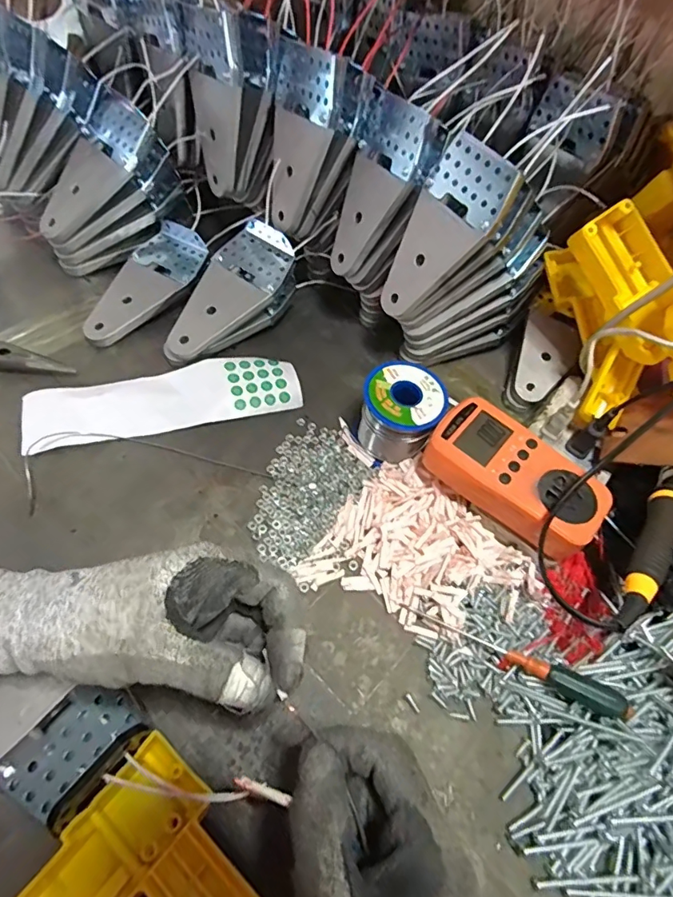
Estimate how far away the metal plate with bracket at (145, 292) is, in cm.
46.4
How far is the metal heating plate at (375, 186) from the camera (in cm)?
40.8
